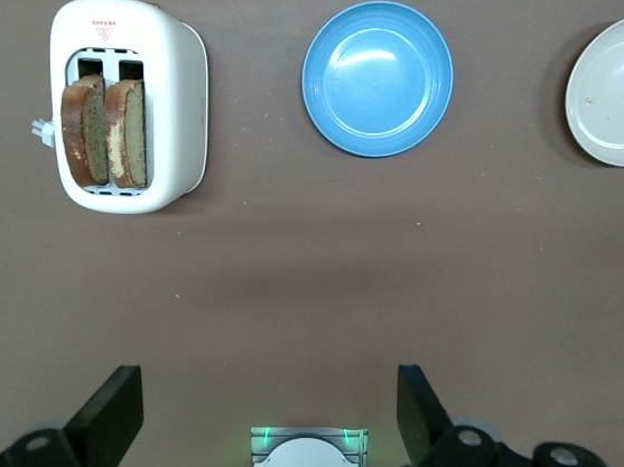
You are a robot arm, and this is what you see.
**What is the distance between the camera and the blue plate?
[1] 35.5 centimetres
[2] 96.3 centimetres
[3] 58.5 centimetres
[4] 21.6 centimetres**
[3] 58.5 centimetres

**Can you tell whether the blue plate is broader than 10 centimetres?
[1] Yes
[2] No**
[1] Yes

